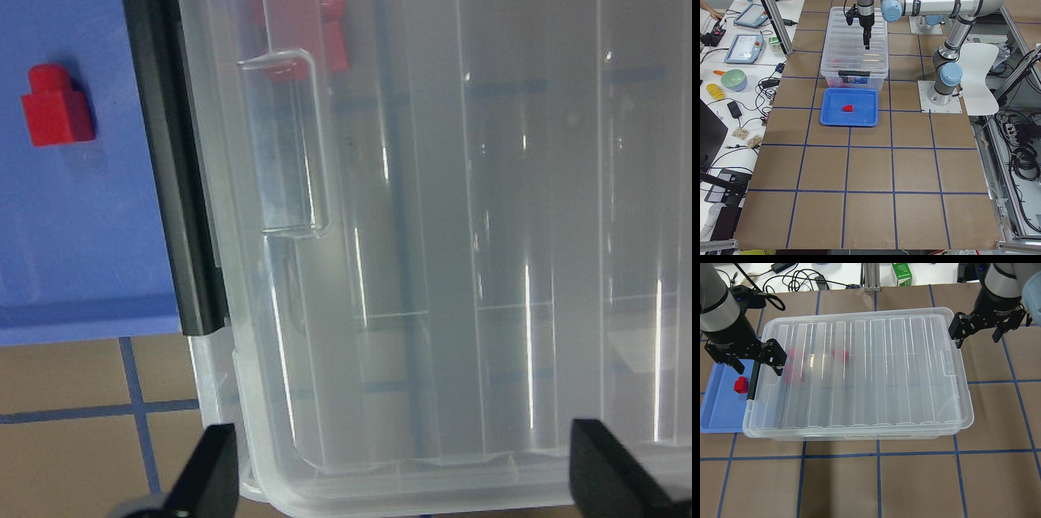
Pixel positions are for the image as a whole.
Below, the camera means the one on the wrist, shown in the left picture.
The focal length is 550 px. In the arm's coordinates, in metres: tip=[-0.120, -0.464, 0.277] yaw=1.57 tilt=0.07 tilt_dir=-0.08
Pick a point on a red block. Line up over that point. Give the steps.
Red block: pixel (57, 106)
Spot straight below the gripper: (377, 244)
Error right in the picture ≈ -0.228 m
Error up in the picture ≈ 0.113 m
Picture right, in the arm's axes = (cos(yaw), sin(yaw)) = (cos(1.57), sin(1.57)) = (0.001, 1.000)
Picture up, in the arm's axes = (-sin(yaw), cos(yaw)) = (-1.000, 0.001)
Move = error right × picture right + error up × picture up = -0.228 × (0.001, 1.000) + 0.113 × (-1.000, 0.001) = (-0.113, -0.228) m
Target = tip + move = (-0.120, -0.464) + (-0.113, -0.228) = (-0.233, -0.692) m
Length of the move = √((-0.113)² + (-0.228)²) = 0.254 m
Lined up before moving (within 0.02 m)? 0.254 ≥ 0.02, so no
